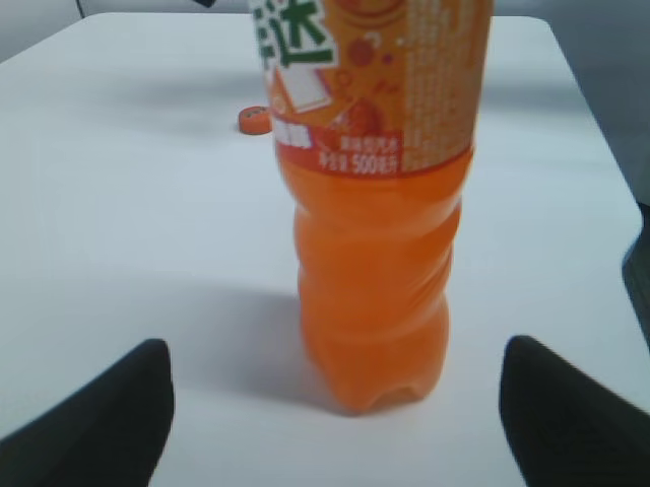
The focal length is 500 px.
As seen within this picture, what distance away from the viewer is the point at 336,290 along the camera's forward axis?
6.33 inches

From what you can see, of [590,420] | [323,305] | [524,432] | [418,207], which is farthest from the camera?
[323,305]

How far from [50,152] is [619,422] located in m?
0.399

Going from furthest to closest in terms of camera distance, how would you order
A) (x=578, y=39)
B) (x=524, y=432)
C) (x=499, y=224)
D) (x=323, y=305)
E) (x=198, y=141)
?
1. (x=578, y=39)
2. (x=198, y=141)
3. (x=499, y=224)
4. (x=323, y=305)
5. (x=524, y=432)

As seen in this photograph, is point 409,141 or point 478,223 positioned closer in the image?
point 409,141

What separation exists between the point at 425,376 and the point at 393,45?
0.135 metres

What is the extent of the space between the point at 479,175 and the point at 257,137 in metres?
0.165

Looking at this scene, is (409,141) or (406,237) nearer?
(409,141)

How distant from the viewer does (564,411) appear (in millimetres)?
92

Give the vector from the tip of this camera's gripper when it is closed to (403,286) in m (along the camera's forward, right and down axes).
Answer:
(0.037, 0.022, -0.017)

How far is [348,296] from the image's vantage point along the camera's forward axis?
16.1 centimetres

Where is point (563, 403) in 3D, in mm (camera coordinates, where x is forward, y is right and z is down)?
(92, 43, 32)

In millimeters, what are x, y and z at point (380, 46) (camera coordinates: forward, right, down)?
(104, 11, -38)

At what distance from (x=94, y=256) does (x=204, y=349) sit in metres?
0.101

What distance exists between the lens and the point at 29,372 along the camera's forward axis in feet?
0.726

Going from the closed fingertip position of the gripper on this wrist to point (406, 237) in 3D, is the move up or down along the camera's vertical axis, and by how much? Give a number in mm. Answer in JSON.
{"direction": "up", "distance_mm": 32}

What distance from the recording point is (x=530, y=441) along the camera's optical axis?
4.12 inches

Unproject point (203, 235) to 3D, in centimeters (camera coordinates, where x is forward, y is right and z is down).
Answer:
(29.0, -7.1, 0.5)

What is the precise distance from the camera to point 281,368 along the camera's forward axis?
217 millimetres

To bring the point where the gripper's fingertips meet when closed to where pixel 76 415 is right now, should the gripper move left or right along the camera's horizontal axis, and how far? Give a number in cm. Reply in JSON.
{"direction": "left", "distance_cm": 4.4}

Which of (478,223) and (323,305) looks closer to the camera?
(323,305)

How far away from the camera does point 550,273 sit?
25.6 centimetres

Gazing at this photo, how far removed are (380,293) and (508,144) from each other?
0.241 m

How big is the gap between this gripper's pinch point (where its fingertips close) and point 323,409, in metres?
0.091

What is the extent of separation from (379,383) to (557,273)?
0.407 ft

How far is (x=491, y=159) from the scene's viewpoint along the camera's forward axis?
0.342 m

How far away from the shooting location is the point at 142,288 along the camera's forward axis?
260 mm
